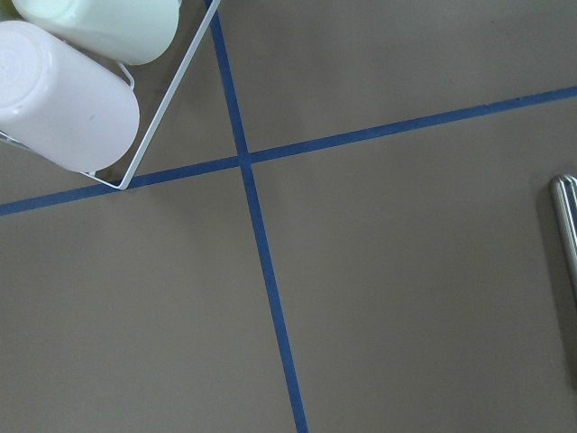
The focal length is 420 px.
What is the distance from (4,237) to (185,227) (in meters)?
0.16

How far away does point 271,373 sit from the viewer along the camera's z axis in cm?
37.6

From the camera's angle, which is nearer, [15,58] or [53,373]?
[15,58]

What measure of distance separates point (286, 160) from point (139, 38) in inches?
6.26

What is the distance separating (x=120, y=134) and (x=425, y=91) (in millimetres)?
273

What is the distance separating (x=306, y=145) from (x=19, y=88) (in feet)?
0.76

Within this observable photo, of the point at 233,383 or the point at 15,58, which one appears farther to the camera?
the point at 233,383

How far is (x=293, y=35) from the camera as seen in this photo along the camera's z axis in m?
0.39

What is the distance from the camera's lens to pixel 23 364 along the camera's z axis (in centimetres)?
36.7

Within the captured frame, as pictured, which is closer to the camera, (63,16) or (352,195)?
(63,16)

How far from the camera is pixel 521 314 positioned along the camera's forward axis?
0.39 meters

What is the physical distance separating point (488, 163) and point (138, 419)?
39.3 centimetres

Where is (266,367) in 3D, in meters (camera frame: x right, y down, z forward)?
(-0.020, 0.133, 0.376)

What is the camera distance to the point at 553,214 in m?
0.39

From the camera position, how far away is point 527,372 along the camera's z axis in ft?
1.27

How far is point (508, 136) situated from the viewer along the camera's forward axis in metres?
0.40

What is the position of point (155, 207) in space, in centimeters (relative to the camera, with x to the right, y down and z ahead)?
(-12.0, -1.0, 37.8)

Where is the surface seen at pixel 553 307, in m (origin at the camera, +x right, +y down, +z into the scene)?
(0.246, 0.082, 0.389)

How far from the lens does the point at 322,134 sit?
0.39 m

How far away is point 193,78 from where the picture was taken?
38.4 centimetres

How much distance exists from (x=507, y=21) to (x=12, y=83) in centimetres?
41.4
